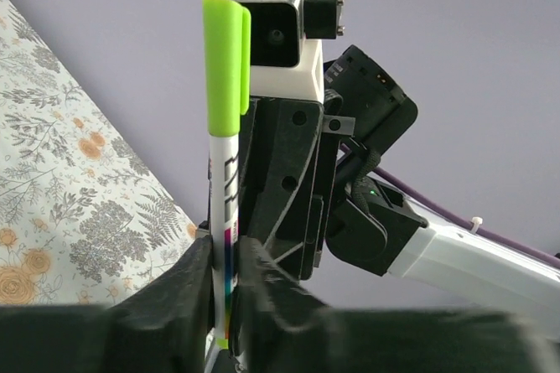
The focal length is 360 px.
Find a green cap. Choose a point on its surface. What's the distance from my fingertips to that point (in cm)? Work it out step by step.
Where the fingertips would meet: pixel (227, 246), depth ≈ 14.9 cm
Green cap: pixel (226, 16), depth ≈ 10.0 cm
Forward = object depth - fingertip depth = 10.0 - 14.9 = -4.9 cm
Right of the fingertips ≈ 0.1 cm
Down from the fingertips ≈ -7.0 cm
Straight-line distance = √(forward² + right² + down²) = √((-4.9)² + 0.1² + (-7.0)²) = 8.5 cm
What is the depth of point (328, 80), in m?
0.256
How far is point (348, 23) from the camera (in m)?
0.569
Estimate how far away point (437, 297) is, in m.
0.677
